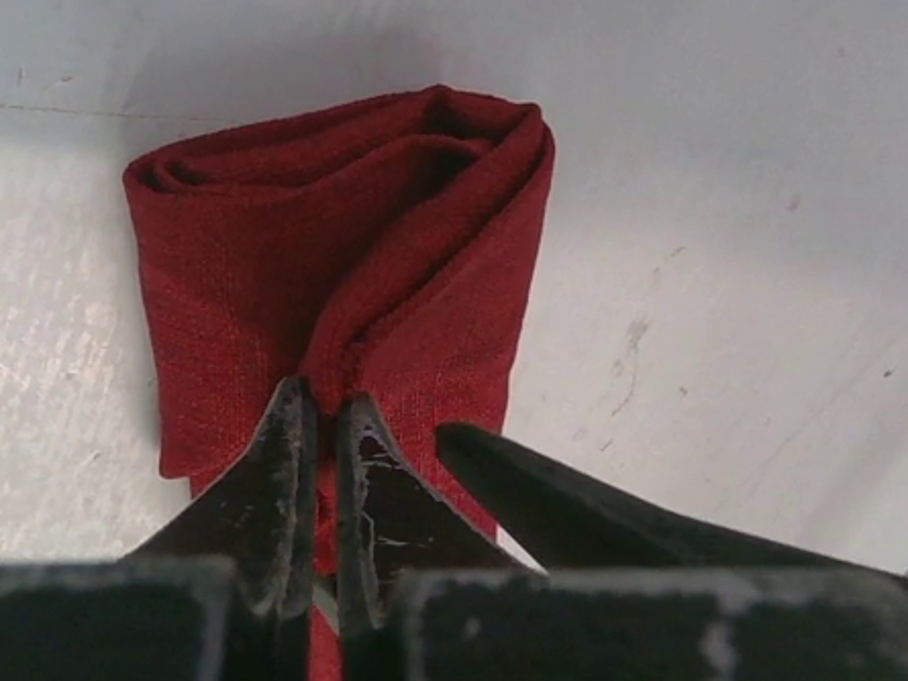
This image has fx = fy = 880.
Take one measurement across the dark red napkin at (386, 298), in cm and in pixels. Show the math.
Real size ≈ 7.9 cm
Opposite edges: (139, 263), (521, 317)
Size in pixels = √((521 − 139)² + (317 − 263)²) = 386 px
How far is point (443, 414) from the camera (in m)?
0.184
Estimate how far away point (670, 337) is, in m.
0.294
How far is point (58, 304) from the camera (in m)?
0.163
